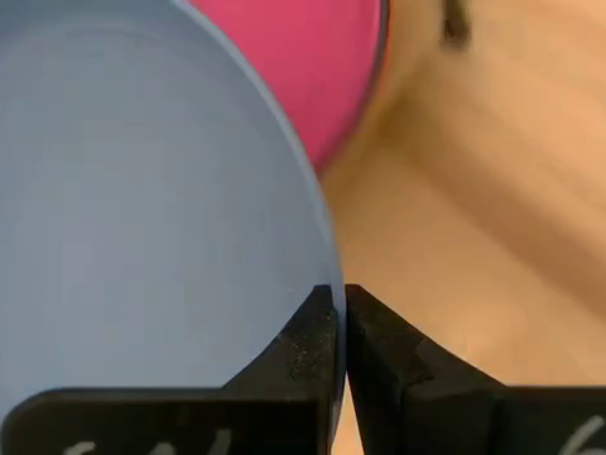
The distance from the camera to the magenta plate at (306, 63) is 20.8 cm.
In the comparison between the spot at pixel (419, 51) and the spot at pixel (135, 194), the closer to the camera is the spot at pixel (135, 194).
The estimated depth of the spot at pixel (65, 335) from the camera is 15.6 cm.
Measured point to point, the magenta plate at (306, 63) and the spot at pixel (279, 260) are 12.9 cm apart.
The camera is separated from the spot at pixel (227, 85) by 11.6 cm.
